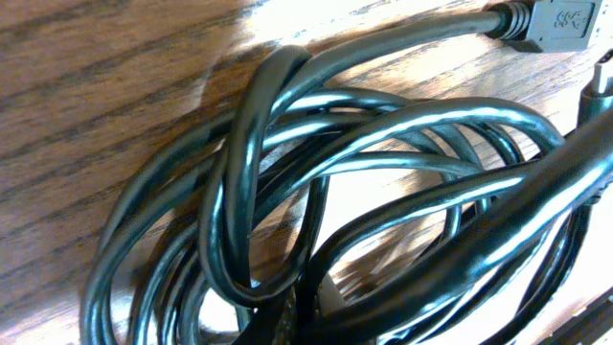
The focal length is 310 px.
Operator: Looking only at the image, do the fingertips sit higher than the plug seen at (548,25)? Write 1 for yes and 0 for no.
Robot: 0
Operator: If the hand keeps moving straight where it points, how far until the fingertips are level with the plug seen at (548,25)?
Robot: 2.0 cm
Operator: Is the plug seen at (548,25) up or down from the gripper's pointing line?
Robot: up
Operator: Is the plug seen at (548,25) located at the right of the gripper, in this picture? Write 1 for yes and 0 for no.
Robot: 1
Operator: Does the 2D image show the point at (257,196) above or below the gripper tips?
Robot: above
